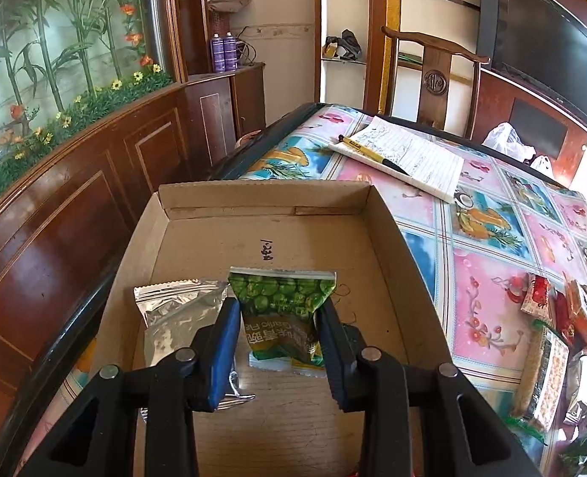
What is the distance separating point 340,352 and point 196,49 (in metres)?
1.533

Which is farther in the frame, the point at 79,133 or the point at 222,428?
the point at 79,133

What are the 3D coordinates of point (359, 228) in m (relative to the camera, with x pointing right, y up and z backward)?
(0.063, 0.009, -0.243)

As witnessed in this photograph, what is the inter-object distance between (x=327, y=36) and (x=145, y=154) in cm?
110.4

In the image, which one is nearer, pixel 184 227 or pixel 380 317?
pixel 380 317

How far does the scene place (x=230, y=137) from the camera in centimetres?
134.6

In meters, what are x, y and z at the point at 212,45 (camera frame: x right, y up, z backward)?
(-0.392, 0.978, -1.007)

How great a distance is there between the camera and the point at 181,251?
213 millimetres

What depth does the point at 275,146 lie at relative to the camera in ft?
1.229

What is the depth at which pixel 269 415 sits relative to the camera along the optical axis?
0.421 feet

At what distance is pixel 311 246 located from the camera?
223mm

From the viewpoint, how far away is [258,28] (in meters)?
1.191

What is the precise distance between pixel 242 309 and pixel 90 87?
1.036 meters

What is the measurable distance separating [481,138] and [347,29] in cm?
98.5

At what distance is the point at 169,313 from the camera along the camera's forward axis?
0.146 metres

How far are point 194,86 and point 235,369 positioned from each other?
126.3 cm

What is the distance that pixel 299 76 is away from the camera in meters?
1.346

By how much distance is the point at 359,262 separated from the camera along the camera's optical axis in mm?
214

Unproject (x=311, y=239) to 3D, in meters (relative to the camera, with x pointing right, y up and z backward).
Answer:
(0.016, -0.001, -0.229)

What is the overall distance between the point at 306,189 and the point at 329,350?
0.540 feet

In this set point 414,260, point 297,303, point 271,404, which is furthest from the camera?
point 414,260

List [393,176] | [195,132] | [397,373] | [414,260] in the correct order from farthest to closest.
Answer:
[195,132], [393,176], [414,260], [397,373]

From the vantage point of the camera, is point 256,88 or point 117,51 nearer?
point 117,51
